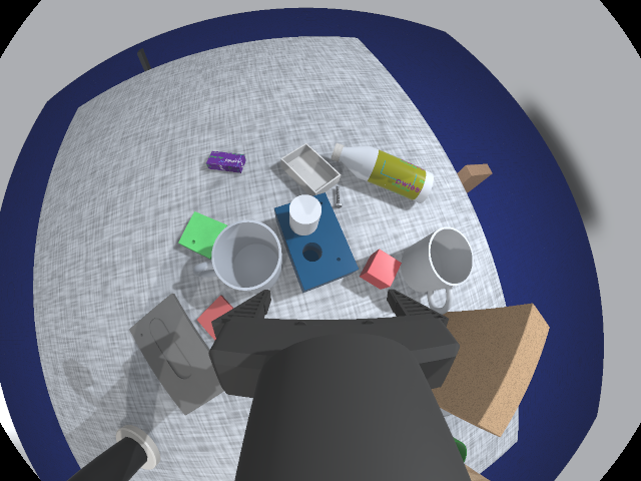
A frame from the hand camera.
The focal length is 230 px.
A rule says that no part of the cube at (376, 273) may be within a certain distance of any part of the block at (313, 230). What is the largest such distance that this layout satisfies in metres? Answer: 0.013
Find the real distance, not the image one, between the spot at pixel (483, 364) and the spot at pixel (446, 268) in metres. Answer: 0.196
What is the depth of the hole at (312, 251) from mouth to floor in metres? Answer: 0.038
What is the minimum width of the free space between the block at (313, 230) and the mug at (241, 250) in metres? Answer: 0.011
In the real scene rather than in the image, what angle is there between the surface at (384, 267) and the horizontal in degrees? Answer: 0
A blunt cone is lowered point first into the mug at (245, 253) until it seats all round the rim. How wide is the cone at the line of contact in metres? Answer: 0.075
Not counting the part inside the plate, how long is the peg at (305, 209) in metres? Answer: 0.040
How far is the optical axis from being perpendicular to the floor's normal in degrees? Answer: 71
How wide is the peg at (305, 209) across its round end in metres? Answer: 0.037
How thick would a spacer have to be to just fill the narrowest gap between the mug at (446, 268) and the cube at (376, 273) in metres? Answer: 0.017
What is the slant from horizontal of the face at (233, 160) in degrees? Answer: 1
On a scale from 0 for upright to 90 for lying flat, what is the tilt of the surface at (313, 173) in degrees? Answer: 90
